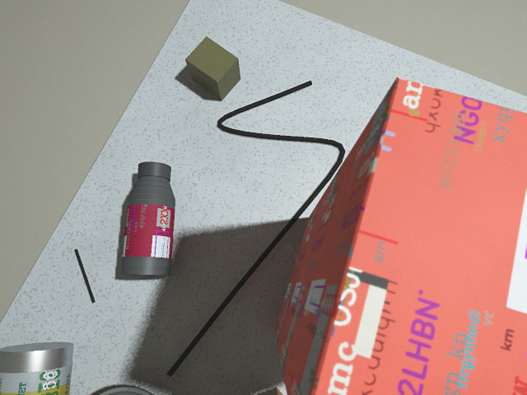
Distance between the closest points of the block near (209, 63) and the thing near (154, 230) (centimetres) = 9.0 centimeters
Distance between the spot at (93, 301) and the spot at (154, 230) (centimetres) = 9.5 centimeters
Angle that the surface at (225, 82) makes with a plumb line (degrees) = 0 degrees
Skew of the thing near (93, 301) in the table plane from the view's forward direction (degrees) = 24 degrees
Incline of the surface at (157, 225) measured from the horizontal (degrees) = 35 degrees
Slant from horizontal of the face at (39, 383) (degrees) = 38 degrees
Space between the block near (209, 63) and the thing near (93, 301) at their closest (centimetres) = 20.3 centimeters
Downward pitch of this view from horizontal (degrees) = 77 degrees
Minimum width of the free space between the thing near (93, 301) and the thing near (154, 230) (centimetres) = 4.0 centimeters
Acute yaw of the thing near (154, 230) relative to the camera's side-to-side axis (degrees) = 89 degrees
